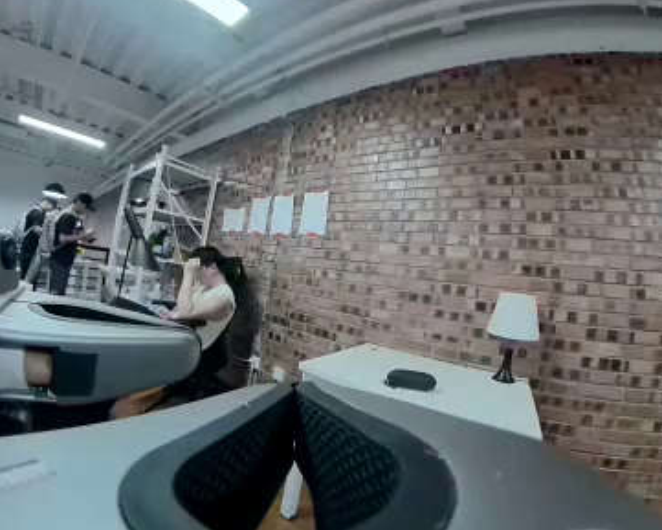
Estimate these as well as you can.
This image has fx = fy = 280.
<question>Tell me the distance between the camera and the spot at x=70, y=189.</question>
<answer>3.70 m</answer>
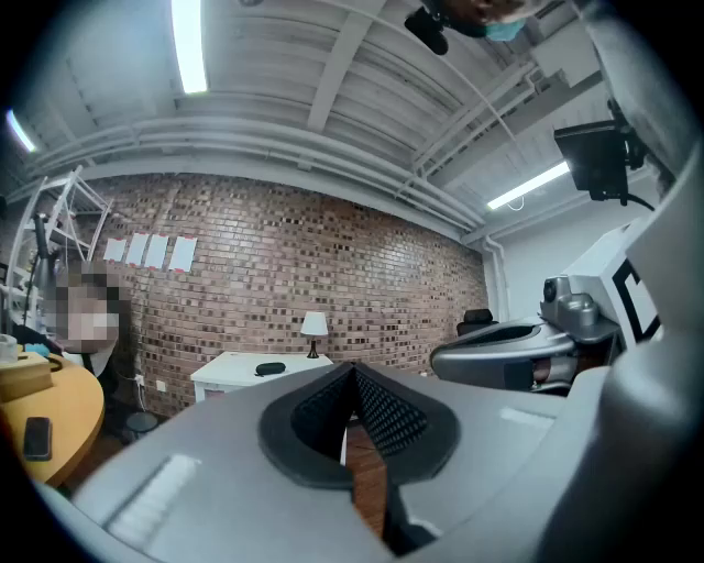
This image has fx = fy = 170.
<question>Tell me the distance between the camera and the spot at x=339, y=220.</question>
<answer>1.67 m</answer>
